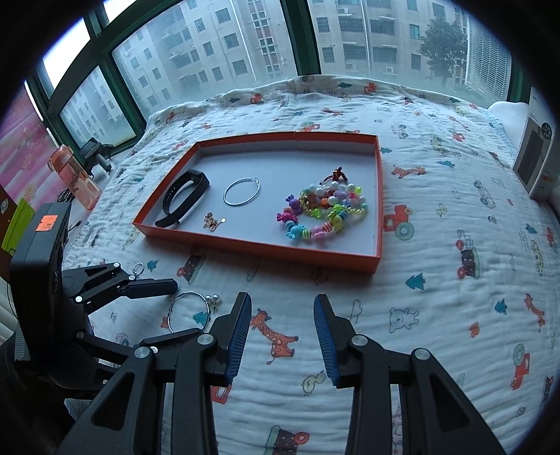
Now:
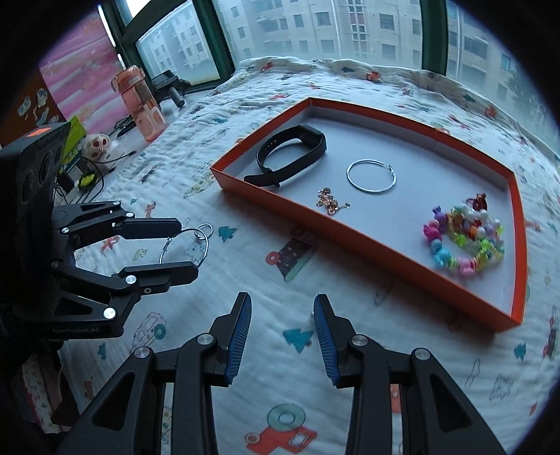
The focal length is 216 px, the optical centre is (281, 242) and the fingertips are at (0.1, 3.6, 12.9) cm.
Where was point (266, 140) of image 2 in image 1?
[167, 190]
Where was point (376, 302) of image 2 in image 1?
[248, 280]
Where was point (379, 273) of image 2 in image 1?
[248, 260]
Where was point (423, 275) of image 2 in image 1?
[281, 251]
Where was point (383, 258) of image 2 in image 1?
[249, 249]
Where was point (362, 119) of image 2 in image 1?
[239, 146]
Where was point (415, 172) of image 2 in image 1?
[279, 174]
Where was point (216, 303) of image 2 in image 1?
[156, 313]
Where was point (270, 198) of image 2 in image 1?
[172, 233]
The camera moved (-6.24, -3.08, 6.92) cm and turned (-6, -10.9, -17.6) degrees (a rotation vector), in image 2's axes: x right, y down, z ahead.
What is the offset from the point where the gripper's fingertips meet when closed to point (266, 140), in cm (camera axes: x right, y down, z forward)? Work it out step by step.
Match in image 1: (167, 190)
Lens distortion: too large to triangulate
Depth ≈ 24.0 cm
Right of the camera ≈ -1.8 cm
Down from the camera ≈ -12.4 cm
From the fingertips = (right, down, depth) − fingertips = (-1.8, -12.4, 24.0) − (0.1, 3.6, 12.9) = (-1.9, -16.0, 11.1) cm
Would closing now pinch that exact spot? no
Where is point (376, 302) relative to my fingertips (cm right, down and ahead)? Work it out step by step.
Match in image 1: (248, 280)
Lens distortion: too large to triangulate
Depth ≈ 13.0 cm
Right of the camera ≈ 6.3 cm
Down from the camera ≈ 4.1 cm
From the fingertips = (right, down, depth) − fingertips = (6.3, 4.1, 13.0) − (0.1, 3.6, 12.9) = (6.2, 0.5, 0.1) cm
Would closing now pinch that exact spot? no
